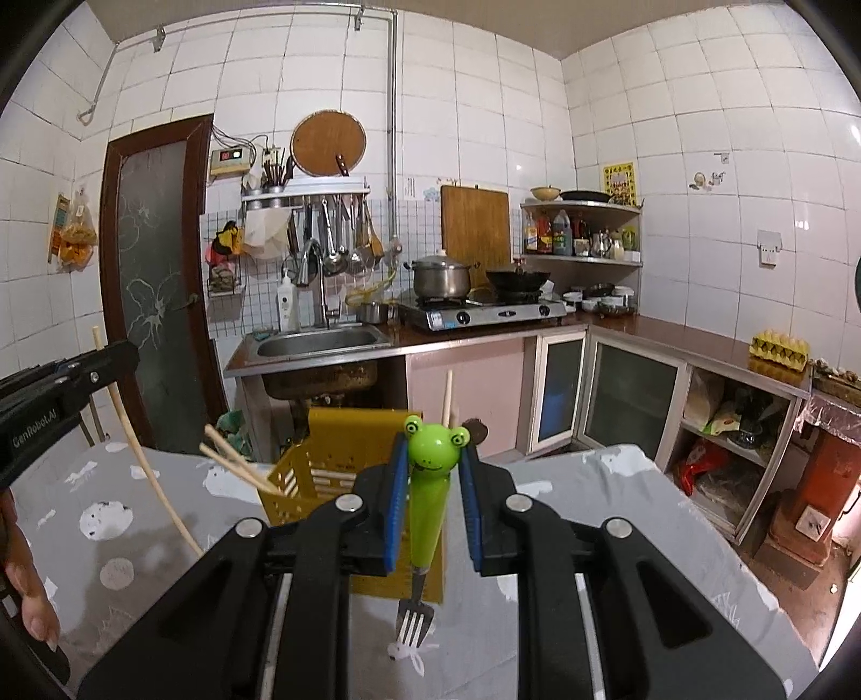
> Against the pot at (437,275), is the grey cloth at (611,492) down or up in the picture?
down
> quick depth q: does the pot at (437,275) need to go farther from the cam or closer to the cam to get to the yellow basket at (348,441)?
closer
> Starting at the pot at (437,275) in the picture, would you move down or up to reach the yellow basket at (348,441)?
down
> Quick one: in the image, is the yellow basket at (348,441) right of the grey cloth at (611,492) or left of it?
left
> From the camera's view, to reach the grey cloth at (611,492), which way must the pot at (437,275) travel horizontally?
right
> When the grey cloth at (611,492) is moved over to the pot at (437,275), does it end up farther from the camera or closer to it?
farther
